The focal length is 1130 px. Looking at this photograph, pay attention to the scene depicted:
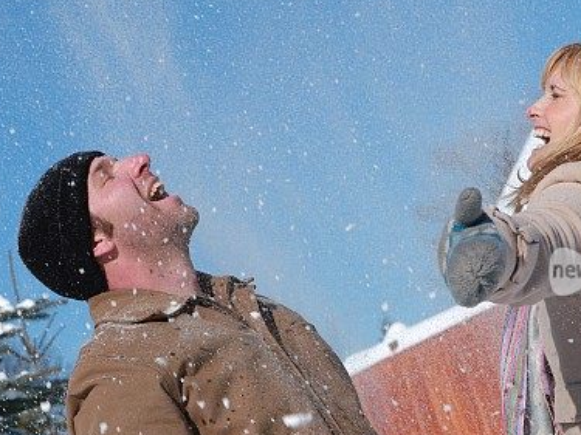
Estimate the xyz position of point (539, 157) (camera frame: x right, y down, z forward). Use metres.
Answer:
(0.52, -0.13, 2.38)

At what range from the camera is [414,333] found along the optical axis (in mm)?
20117

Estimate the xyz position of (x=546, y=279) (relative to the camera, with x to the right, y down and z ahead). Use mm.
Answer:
(408, 99, 1805)

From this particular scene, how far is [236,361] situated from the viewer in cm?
231

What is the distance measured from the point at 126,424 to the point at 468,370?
16.0 m

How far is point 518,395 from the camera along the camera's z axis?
232cm

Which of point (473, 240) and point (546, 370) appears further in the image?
point (546, 370)

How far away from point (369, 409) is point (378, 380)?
2.62 ft

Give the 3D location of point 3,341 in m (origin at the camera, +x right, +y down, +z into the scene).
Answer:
(-1.66, 0.72, 6.49)

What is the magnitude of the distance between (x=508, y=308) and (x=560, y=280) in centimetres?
58

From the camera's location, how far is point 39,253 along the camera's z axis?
2609mm

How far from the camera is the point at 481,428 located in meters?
17.5

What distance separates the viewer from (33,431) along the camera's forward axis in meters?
6.34

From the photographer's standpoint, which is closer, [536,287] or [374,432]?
[536,287]

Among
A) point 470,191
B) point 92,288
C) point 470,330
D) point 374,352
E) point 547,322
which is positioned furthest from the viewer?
point 374,352

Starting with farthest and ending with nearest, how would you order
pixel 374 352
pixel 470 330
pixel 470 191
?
pixel 374 352 > pixel 470 330 > pixel 470 191

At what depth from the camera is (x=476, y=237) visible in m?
1.61

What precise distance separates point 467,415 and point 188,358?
15.9 meters

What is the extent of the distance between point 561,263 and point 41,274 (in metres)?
1.29

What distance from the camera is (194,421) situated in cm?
222

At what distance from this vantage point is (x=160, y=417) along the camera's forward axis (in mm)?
2129

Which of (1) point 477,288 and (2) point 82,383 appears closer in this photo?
(1) point 477,288

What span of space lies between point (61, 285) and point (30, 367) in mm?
4670
